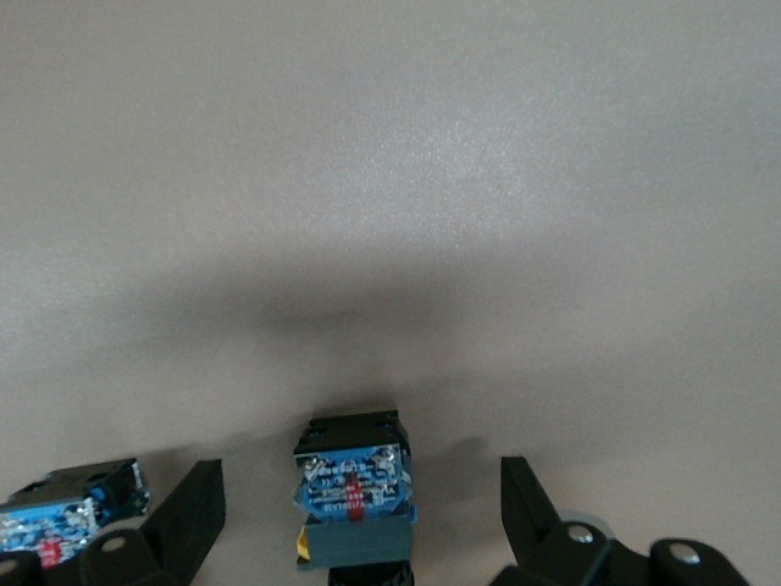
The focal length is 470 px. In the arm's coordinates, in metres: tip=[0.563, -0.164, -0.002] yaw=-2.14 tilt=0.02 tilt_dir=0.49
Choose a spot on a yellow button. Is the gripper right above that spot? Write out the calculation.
Yellow button: pixel (354, 482)
Going straight down, the gripper lands at: (362, 466)
Error right in the image ≈ -0.002 m
Error up in the image ≈ 0.001 m
Image right, in the arm's axes = (cos(yaw), sin(yaw)) = (cos(-2.14), sin(-2.14)) = (-0.539, -0.842)
Image up, in the arm's axes = (-sin(yaw), cos(yaw)) = (0.842, -0.539)
Move = error right × image right + error up × image up = -0.002 × (-0.539, -0.842) + 0.001 × (0.842, -0.539) = (0.002, 0.001) m
New position = tip + move = (0.563, -0.164) + (0.002, 0.001) = (0.565, -0.163) m
Distance to move = √(0.002² + 0.001²) = 0.002 m
Lined up (within 0.02 m)? 0.002 < 0.02, so yes
